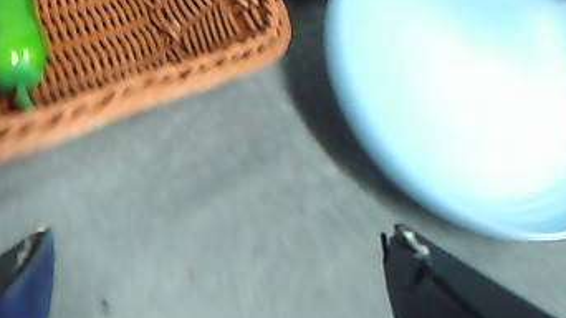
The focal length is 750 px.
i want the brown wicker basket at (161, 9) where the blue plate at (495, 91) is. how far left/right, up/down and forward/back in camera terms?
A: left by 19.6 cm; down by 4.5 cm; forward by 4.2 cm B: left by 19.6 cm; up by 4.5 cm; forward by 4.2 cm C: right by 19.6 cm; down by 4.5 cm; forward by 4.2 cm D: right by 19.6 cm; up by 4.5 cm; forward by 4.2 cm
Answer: C
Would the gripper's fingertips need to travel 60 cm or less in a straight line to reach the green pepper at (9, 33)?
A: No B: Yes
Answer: B
